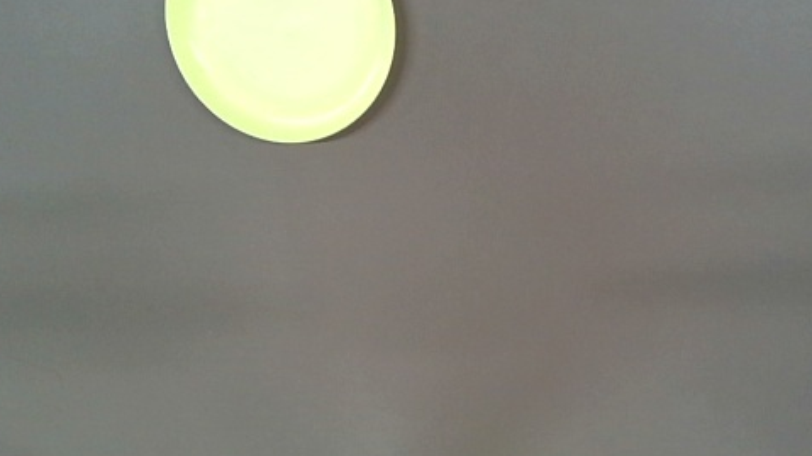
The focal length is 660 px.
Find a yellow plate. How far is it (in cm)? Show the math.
Position in the image: (280, 12)
Edges: (166, 21), (394, 21)
Apparent size = 394 - 166 = 228 px
Real size ≈ 18.7 cm
Depth = focal length * real size / apparent size = 660 * 18.7 / 228 = 54.1 cm
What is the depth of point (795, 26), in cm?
53.1
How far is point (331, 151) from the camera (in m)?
0.58
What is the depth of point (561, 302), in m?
0.62
